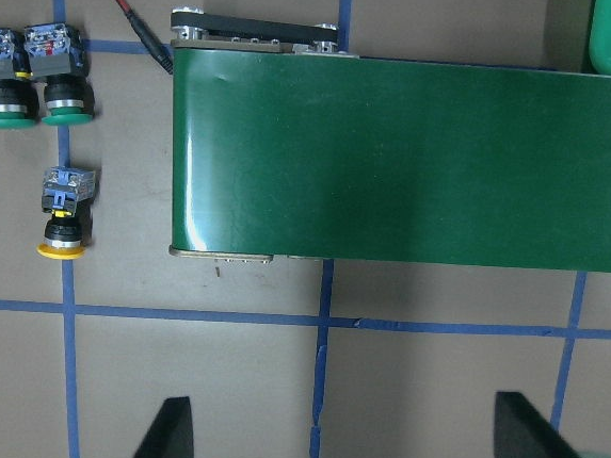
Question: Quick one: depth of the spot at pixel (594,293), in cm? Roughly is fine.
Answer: 47

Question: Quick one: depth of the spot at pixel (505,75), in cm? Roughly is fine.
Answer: 36

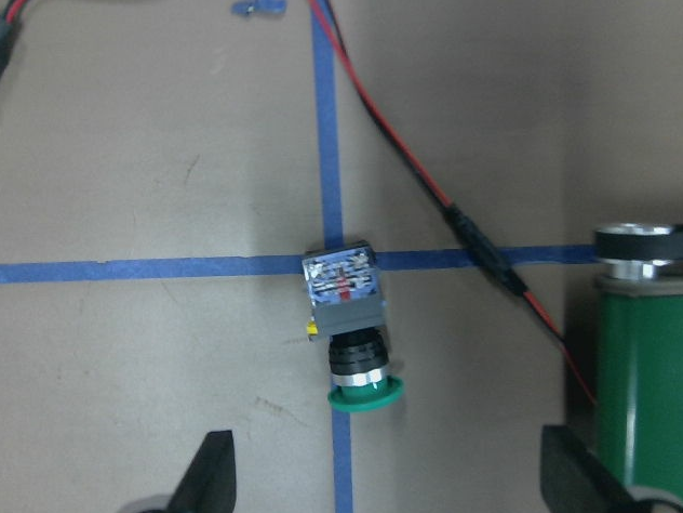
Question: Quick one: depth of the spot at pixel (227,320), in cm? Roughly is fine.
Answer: 26

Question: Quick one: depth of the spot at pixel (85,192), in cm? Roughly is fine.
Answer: 25

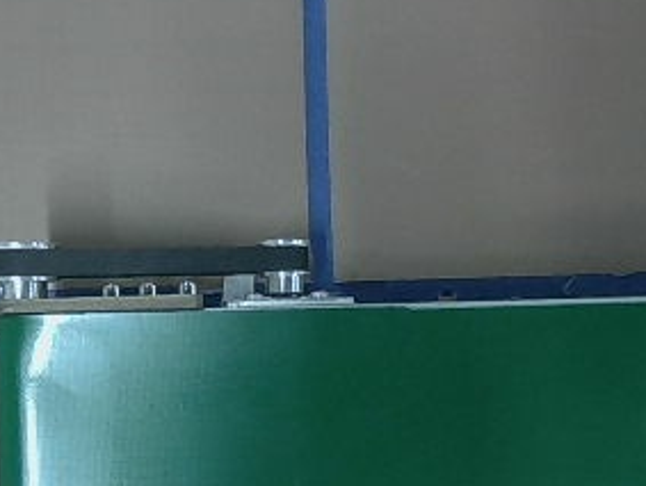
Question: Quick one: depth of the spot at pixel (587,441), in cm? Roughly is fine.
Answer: 39

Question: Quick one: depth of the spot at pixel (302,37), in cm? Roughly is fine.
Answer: 47

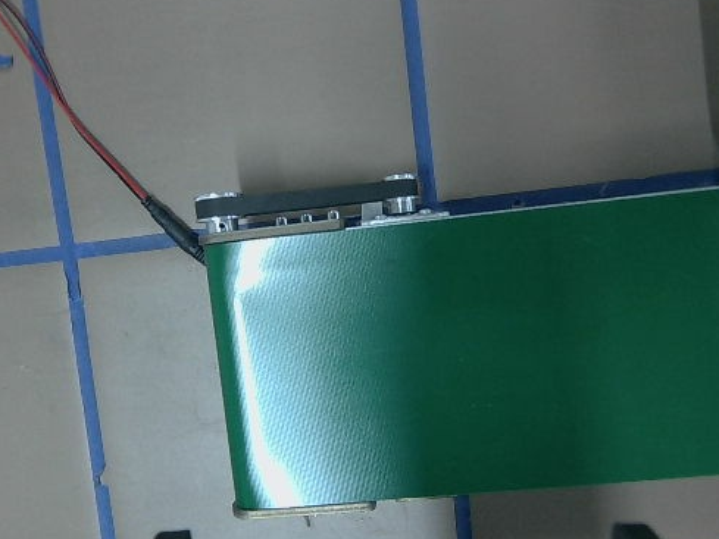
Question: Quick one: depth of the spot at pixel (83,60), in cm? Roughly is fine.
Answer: 44

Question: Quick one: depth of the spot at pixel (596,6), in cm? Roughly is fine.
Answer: 42

